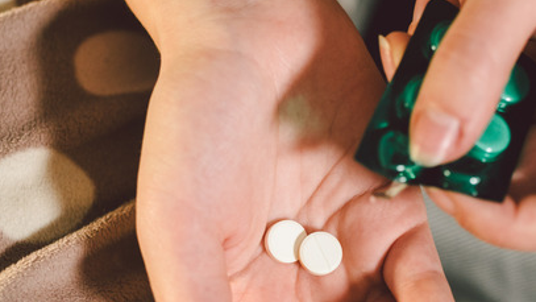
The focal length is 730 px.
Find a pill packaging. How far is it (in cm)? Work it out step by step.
Pixel: (489, 147)
Edges: (383, 94), (520, 152)
Apparent span = sqrt((520 - 383)**2 + (152 - 94)**2) = 149 px
Physical span ~ 4.4 cm
Depth = focal length * physical span / apparent span = 730 * 4.4 / 149 = 21.6 cm
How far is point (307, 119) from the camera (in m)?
0.254
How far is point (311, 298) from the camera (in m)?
0.249
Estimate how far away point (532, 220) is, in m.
0.214
